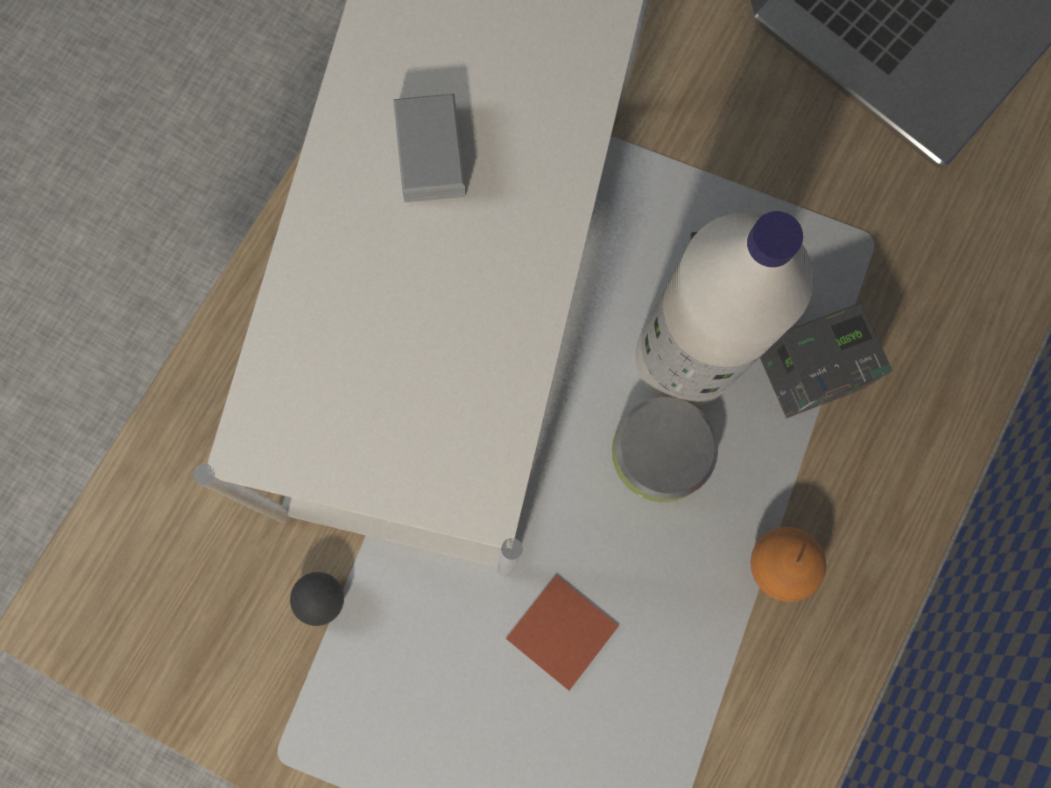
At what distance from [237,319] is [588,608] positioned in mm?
387

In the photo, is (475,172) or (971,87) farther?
(971,87)

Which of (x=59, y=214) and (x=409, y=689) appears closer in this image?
(x=409, y=689)

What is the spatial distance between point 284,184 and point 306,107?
31.46 inches

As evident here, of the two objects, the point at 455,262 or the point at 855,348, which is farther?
the point at 855,348

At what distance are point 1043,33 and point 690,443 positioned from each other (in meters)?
0.52

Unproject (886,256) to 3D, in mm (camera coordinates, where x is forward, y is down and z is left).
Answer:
(983, -122, -322)

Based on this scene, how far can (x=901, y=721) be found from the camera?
1461mm

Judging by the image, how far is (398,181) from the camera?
0.70 meters

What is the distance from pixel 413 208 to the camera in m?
0.70

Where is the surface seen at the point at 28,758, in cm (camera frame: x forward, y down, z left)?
(151.6, 50.1, 68.2)

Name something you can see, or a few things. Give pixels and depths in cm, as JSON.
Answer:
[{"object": "bottle", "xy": [725, 306], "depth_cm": 70.4}, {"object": "tile", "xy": [562, 632], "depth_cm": 90.4}]

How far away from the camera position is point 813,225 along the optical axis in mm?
985

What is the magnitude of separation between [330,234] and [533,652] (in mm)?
396

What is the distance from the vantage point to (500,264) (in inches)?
27.26

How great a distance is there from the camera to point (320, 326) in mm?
681

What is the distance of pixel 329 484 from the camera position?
661 mm

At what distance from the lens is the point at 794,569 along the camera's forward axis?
2.849 feet
